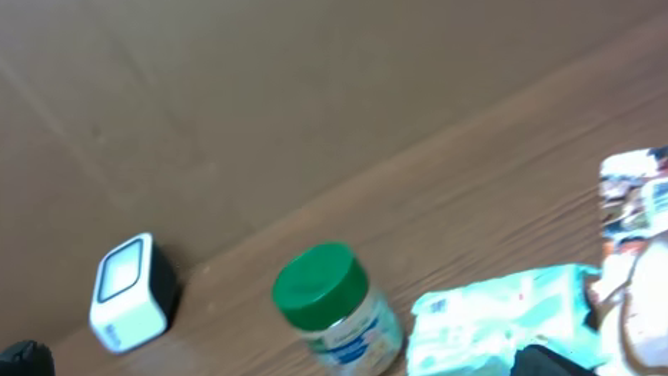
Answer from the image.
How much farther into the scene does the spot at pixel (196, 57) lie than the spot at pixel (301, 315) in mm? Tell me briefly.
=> Something like 254mm.
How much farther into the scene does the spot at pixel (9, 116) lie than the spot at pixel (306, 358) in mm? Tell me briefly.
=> Something like 183mm.
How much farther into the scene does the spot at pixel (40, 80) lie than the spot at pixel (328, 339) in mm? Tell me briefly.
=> Something like 242mm.
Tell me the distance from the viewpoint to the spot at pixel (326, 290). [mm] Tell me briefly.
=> Close to 299mm.
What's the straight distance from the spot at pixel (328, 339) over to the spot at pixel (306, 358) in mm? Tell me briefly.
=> Close to 87mm.
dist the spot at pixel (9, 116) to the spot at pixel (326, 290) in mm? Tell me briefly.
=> Looks like 523mm.
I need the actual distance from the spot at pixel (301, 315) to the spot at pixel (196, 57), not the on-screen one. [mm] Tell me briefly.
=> Somewhere around 381mm.
